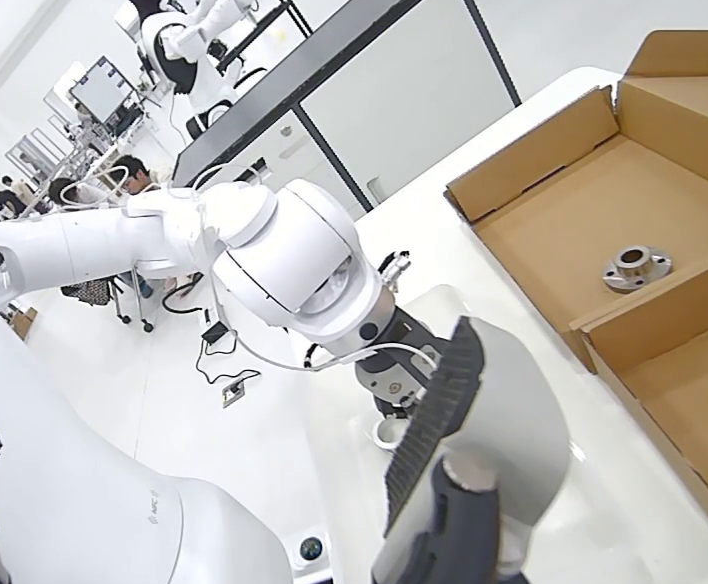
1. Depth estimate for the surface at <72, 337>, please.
About 142.6 in.
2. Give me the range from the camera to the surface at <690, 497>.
About 15.1 in.
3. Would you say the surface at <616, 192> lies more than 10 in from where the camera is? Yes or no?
Yes.
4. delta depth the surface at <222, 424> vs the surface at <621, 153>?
About 51.9 in.
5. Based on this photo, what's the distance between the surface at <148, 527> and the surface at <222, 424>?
About 65.7 in.
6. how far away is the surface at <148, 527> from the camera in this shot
About 16.2 in.
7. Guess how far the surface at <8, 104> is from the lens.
About 191.0 in.
